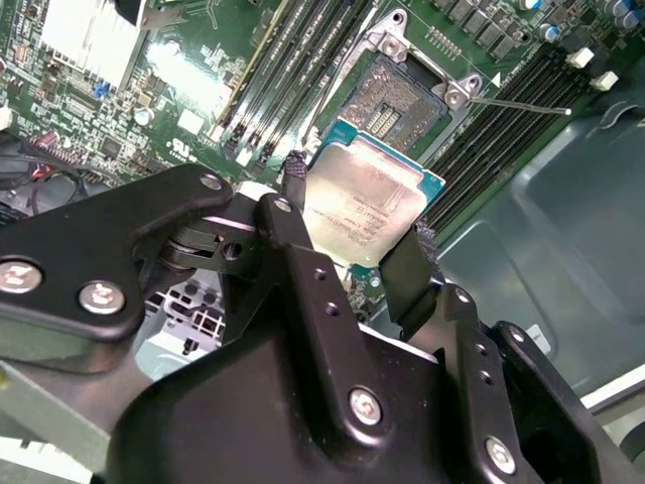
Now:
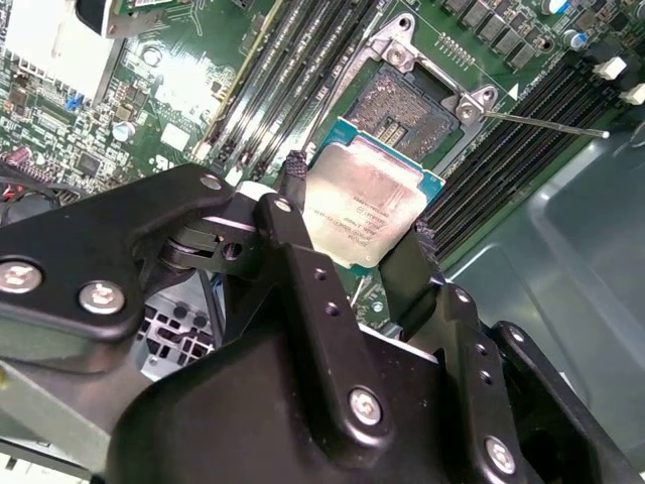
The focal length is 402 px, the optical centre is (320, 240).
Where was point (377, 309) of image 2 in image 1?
[374, 284]
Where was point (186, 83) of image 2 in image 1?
[202, 72]
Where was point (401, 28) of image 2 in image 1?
[395, 22]
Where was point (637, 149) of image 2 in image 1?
[606, 131]
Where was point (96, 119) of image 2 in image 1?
[119, 105]
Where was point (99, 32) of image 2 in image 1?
[134, 23]
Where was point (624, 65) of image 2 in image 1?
[592, 54]
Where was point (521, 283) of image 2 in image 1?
[506, 257]
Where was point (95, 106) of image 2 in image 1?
[119, 93]
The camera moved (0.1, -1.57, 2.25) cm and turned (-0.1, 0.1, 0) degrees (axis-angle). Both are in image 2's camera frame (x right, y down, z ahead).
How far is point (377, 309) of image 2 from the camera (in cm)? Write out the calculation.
Same point in image 1: (374, 284)
Lens distortion: small
Without the rotation = (374, 284) rotated by (0.1, -0.1, 0) degrees = (373, 283)
Parallax in y = 283 − 309 = -26 px
Pixels from centre = 283 − 240 = 43 px
Depth = (focal length × move down − pixels from centre × move ahead) ÷ parallax = (402 × (-1.57) − 43 × 2.25) ÷ (-26) = (-631.14 − 96.75) ÷ (-26) = -727.89 ÷ (-26) = 28.0 cm
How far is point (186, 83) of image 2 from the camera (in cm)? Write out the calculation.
Same point in image 1: (202, 72)
Lens distortion: small
Without the rotation = (202, 72) rotated by (0.1, -0.1, 0) degrees = (201, 71)
Parallax in x = 201 − 186 = 15 px
Pixels from centre = 201 − 320 = -119 px
Depth = (focal length × move right − pixels from centre × move ahead) ÷ parallax = (402 × 0.1 − (-119) × 2.25) ÷ 15 = (40.2 − (-267.75)) ÷ 15 = 307.95 ÷ 15 = 20.5 cm
